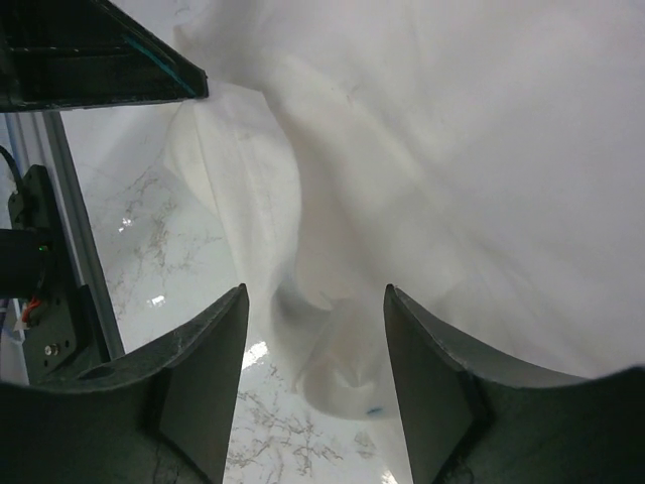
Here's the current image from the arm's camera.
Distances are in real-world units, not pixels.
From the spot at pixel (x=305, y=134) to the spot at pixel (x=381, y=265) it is 8.3 centimeters.
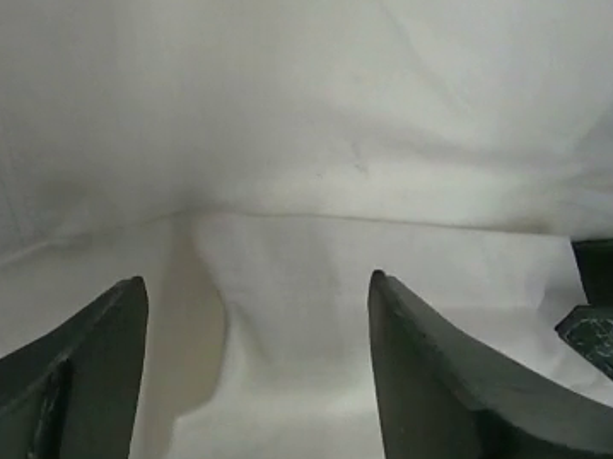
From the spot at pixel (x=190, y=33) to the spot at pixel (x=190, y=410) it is 10.2 centimeters.
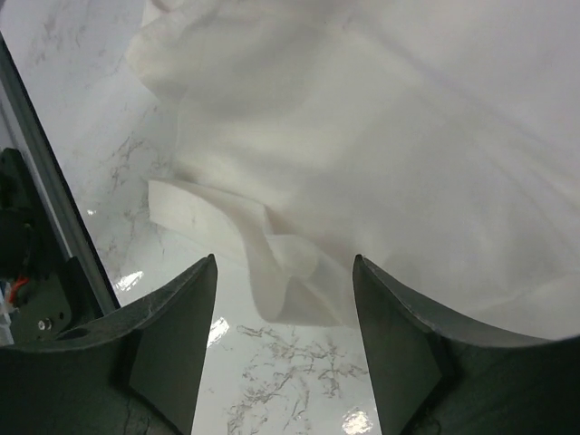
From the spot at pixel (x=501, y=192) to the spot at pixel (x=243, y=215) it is 13.5 centimeters.
